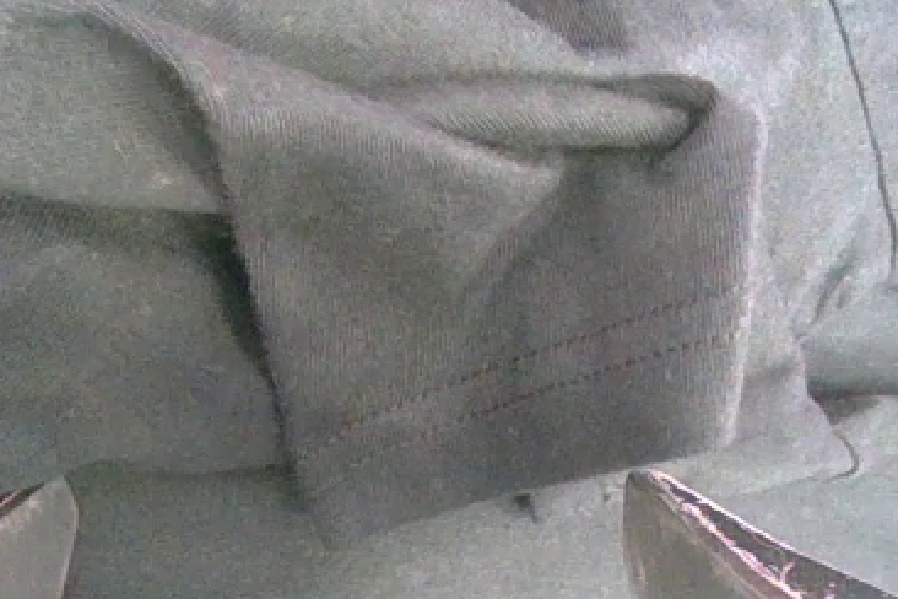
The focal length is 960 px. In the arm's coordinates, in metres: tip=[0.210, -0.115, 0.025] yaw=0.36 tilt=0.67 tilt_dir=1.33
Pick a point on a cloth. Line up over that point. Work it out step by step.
Cloth: pixel (310, 143)
Going straight down, the gripper lands at: (340, 492)
Error right in the picture ≈ -0.007 m
Error up in the picture ≈ 0.054 m
Picture right, in the arm's axes = (cos(yaw), sin(yaw)) = (cos(0.36), sin(0.36)) = (0.936, 0.352)
Picture up, in the arm's axes = (-sin(yaw), cos(yaw)) = (-0.352, 0.936)
Move = error right × picture right + error up × picture up = -0.007 × (0.936, 0.352) + 0.054 × (-0.352, 0.936) = (-0.026, 0.048) m
New position = tip + move = (0.210, -0.115) + (-0.026, 0.048) = (0.184, -0.067) m
Distance to move = √((-0.026)² + 0.048²) = 0.055 m
Already lined up (within 0.02 m)? 0.055 ≥ 0.02, so no
